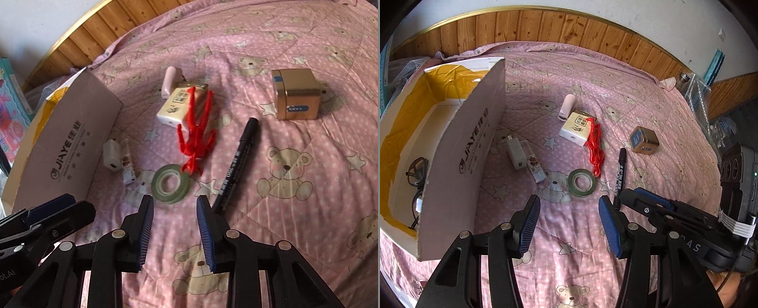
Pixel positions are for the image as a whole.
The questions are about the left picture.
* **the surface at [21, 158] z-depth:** 293 mm
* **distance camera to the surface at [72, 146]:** 245 mm
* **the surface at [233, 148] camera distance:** 203 mm
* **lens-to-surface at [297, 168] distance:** 159 mm
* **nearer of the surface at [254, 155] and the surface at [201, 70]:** The surface at [254, 155]
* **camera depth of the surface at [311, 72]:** 151 mm
